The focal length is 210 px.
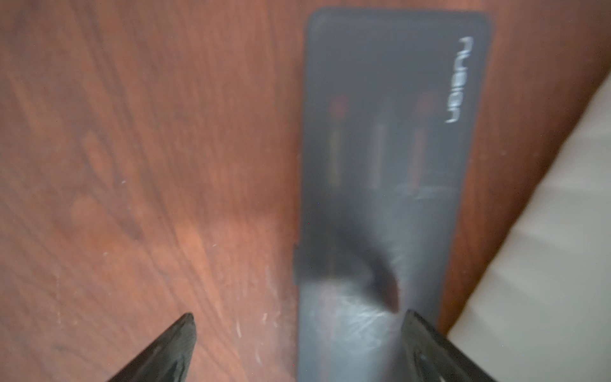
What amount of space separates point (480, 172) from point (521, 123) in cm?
2.8

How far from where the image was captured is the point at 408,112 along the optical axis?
0.280ft

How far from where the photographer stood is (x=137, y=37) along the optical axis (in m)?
0.10

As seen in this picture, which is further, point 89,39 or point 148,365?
point 89,39

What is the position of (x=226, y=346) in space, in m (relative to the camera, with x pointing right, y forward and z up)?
(-0.048, 0.139, -0.092)

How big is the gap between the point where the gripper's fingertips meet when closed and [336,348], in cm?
3.1

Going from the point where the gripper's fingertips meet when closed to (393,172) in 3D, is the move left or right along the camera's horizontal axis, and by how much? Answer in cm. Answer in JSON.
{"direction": "right", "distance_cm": 3.9}

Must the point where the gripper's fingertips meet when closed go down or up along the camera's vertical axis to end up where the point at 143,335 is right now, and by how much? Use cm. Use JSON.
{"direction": "down", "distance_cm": 3.4}

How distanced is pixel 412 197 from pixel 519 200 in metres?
0.07

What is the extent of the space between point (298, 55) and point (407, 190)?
7.7cm

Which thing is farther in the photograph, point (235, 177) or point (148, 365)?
point (235, 177)

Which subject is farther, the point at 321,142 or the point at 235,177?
the point at 235,177

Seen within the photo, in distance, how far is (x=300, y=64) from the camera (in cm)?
10.3

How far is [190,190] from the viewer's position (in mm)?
116

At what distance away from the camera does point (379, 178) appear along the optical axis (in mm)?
91

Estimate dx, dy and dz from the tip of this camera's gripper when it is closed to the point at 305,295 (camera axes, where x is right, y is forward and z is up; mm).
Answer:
(2, 7, 6)

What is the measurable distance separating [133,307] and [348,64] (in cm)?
17.3

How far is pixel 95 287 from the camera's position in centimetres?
13.0

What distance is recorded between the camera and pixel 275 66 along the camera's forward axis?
103mm

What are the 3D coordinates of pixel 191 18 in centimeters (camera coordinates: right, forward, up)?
(-5.1, 9.8, 7.6)

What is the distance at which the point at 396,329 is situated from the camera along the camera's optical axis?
0.11 meters

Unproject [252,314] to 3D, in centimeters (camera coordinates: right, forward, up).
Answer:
(-3.0, 13.4, -6.9)

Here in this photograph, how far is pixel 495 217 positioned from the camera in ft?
0.39

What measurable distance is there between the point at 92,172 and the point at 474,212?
8.21 inches

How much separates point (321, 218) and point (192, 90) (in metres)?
0.09
